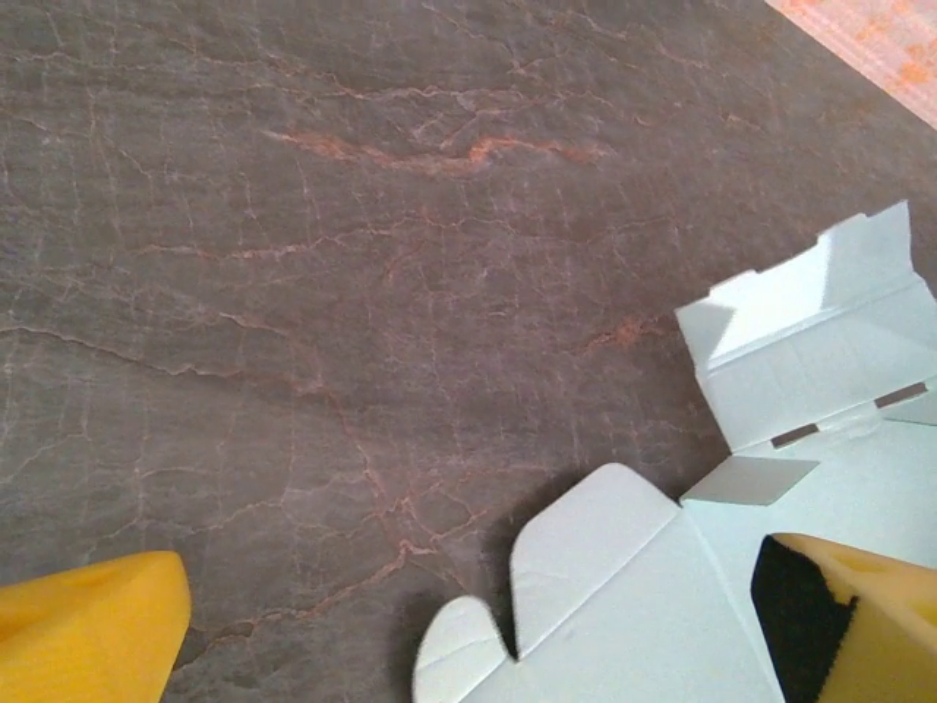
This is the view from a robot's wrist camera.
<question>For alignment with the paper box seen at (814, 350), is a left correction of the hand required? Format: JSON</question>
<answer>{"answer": false}</answer>
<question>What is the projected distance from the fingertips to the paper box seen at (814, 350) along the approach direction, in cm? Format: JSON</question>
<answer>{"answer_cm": 15.4}</answer>
